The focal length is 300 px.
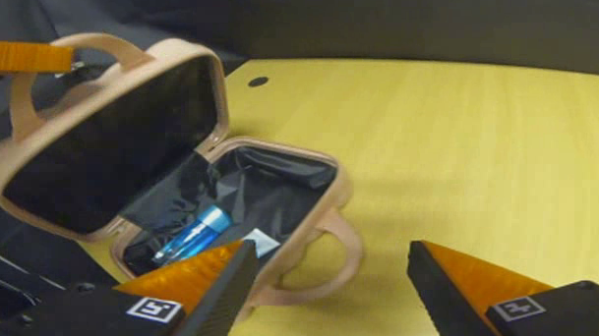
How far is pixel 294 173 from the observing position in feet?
1.35

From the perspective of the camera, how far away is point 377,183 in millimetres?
412

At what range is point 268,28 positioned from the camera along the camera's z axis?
0.63m

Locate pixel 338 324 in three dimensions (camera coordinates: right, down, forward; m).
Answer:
(0.038, 0.197, 0.280)

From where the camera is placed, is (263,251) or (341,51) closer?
(263,251)

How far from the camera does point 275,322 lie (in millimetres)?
302

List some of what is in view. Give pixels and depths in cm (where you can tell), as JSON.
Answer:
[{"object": "blue tube", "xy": [195, 233], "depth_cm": 38.4}, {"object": "open suitcase", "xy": [283, 184], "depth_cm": 43.7}, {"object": "yellow tabletop", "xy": [481, 164], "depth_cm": 36.6}, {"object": "lid", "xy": [116, 144]}]

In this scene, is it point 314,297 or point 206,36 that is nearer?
point 314,297

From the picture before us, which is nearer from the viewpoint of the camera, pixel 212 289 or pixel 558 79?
pixel 212 289

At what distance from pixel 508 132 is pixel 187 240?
20.38 inches

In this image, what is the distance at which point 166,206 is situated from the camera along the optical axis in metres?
0.41

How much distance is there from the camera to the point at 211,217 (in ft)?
1.30

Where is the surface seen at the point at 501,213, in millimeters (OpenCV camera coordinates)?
(251, 71, 306)

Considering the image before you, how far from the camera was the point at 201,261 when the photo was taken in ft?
0.41

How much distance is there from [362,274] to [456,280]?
0.24m

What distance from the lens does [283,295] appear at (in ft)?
1.01

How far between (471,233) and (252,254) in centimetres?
28.0

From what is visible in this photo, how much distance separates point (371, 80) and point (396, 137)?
0.19 m
